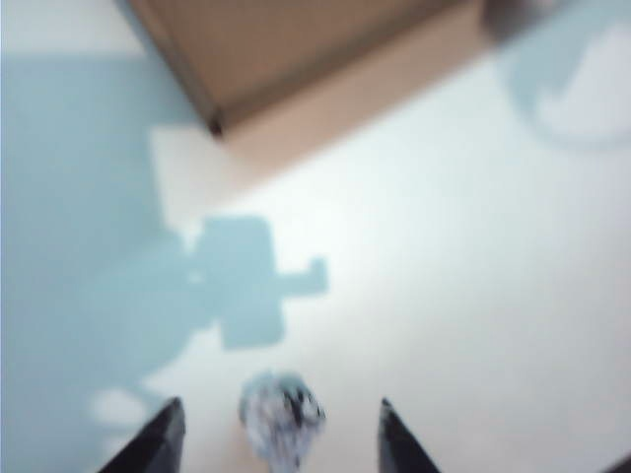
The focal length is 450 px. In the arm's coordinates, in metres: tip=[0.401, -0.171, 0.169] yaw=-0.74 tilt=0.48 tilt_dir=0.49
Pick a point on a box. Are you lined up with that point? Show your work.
Box: pixel (213, 124)
Going straight down, the gripper lands at: (259, 297)
Offset right in the picture ≈ -0.023 m
Offset up in the picture ≈ 0.083 m
Picture right, in the arm's axes = (cos(yaw), sin(yaw)) = (cos(-0.74), sin(-0.74)) = (0.738, -0.674)
Picture up, in the arm's axes = (-sin(yaw), cos(yaw)) = (0.674, 0.738)
Move = offset right × picture right + offset up × picture up = -0.023 × (0.738, -0.674) + 0.083 × (0.674, 0.738) = (0.039, 0.077) m
Target = tip + move = (0.401, -0.171) + (0.039, 0.077) = (0.440, -0.094) m
Distance to move = √(0.039² + 0.077²) = 0.086 m
Lined up (within 0.02 m)? 0.086 ≥ 0.02, so no
